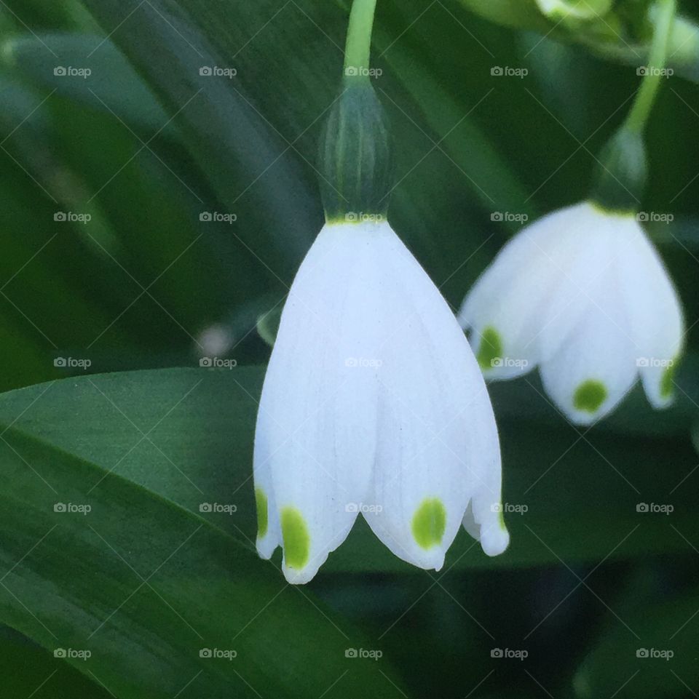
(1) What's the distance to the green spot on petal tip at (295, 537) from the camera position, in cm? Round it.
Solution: 7 cm.
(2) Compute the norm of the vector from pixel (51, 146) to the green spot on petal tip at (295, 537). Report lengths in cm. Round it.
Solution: 3 cm.
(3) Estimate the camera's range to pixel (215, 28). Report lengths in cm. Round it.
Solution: 8 cm.
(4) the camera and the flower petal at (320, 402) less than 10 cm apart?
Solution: Yes.
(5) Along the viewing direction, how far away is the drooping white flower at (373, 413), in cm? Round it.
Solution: 7 cm.
